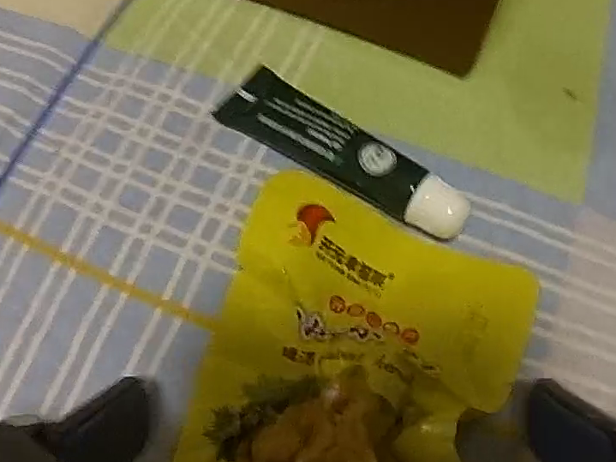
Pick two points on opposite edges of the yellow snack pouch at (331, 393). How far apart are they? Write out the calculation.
Real size ≈ 6.4 cm
Edges: (206, 354), (455, 433)
Apparent size = √((455 − 206)² + (433 − 354)²) = 261 px
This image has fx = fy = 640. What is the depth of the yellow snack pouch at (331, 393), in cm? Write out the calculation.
Depth = focal length × real size / apparent size = 640 × 6.4 / 261 = 15.7 cm
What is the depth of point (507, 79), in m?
0.21
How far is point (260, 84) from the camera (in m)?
0.20
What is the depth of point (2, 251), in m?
0.17
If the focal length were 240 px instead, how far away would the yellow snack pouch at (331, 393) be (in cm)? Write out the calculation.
Depth = focal length × real size / apparent size = 240 × 6.4 / 261 = 5.9 cm
